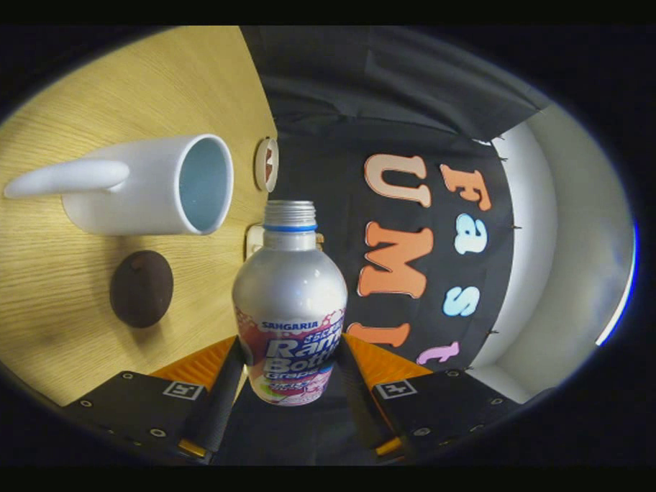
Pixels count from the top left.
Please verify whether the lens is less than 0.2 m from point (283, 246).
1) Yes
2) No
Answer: 1) Yes
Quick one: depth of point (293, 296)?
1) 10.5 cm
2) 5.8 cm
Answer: 1) 10.5 cm
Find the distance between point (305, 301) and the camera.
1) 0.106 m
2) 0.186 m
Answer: 1) 0.106 m
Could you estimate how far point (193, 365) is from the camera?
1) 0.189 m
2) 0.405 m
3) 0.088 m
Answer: 3) 0.088 m
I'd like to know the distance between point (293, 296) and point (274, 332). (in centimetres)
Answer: 2.5 cm
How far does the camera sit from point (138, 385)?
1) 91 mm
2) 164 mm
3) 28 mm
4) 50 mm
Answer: 4) 50 mm
